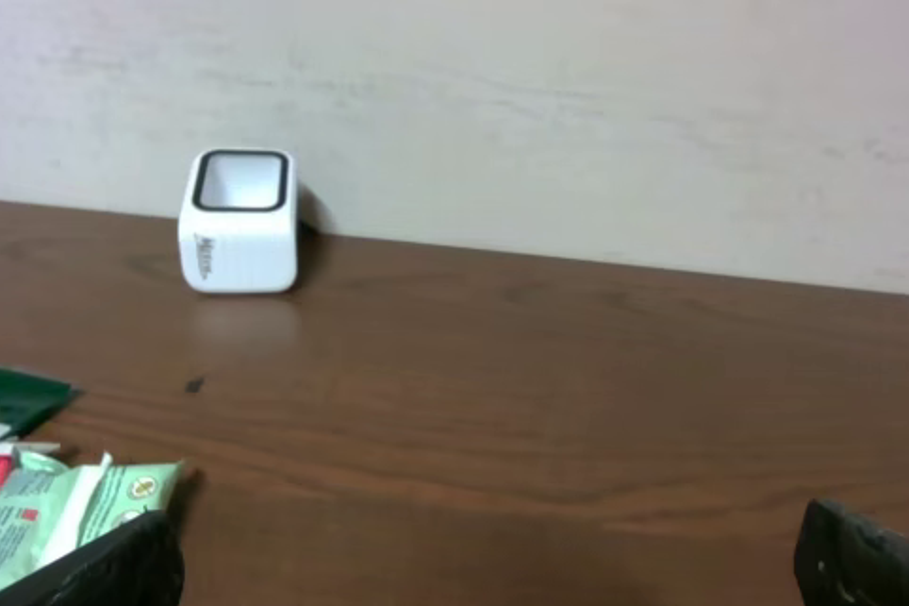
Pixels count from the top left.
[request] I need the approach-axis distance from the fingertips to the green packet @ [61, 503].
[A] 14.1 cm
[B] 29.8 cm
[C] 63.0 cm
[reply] A
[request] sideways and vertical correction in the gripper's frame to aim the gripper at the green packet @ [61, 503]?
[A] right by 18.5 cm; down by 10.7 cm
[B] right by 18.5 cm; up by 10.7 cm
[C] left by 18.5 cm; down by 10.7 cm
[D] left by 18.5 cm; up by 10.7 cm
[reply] C
